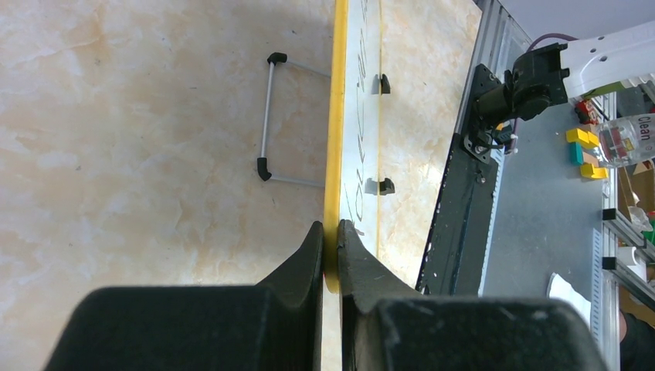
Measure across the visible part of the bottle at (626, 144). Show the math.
Actual size ≈ 11.7 cm
Endpoints: (623, 117), (629, 165)
Apparent size = sqrt((629 - 623)^2 + (165 - 117)^2) = 48 px
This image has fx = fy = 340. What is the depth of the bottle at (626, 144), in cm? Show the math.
Depth = focal length * actual size / apparent size = 340 * 11.7 / 48 = 82.9 cm
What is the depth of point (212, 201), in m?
0.333
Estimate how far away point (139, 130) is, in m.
0.311
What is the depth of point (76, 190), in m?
0.277
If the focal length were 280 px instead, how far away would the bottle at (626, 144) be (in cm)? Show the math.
Depth = focal length * actual size / apparent size = 280 * 11.7 / 48 = 68.2 cm
